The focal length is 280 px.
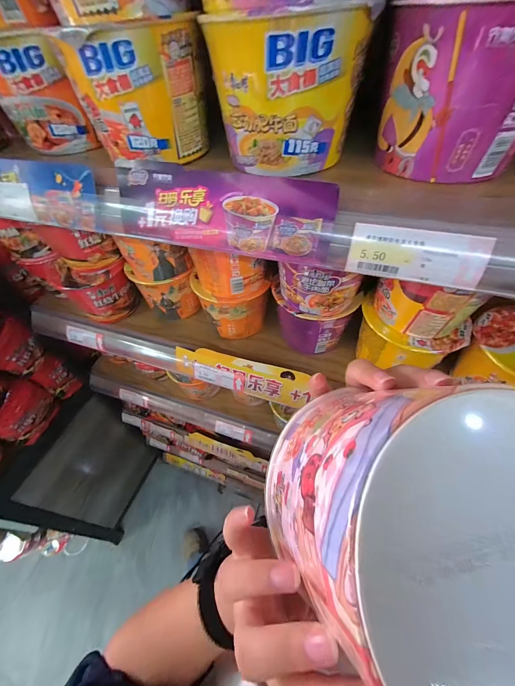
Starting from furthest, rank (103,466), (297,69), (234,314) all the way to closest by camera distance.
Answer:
(103,466) → (234,314) → (297,69)

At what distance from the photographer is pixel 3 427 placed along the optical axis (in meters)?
0.614

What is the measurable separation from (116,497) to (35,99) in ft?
4.177

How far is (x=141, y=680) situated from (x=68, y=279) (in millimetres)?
516

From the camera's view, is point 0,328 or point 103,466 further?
point 103,466

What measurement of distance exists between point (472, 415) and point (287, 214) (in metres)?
0.195

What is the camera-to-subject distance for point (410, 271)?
0.221m

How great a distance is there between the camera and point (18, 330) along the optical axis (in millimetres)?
590

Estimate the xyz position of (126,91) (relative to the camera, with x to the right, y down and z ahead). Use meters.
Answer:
(-0.119, -0.227, 0.244)

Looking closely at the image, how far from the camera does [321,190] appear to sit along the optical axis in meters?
0.214

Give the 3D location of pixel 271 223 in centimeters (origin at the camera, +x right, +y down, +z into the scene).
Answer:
(1.2, -10.4, 23.8)

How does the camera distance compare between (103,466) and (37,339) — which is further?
(103,466)

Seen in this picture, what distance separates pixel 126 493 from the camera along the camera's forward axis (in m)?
1.192

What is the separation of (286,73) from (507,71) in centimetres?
15.3

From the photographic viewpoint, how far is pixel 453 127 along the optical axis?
235mm

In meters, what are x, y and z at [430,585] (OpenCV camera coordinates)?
(0.052, 0.073, 0.087)

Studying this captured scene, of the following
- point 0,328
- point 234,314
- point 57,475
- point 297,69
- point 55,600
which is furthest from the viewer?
point 55,600

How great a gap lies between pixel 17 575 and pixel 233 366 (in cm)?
147.0

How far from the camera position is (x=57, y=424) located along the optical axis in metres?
0.791

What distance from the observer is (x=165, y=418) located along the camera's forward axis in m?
0.902

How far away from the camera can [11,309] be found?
1.868 ft

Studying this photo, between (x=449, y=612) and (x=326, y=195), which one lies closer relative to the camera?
(x=449, y=612)

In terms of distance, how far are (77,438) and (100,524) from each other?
0.446 m
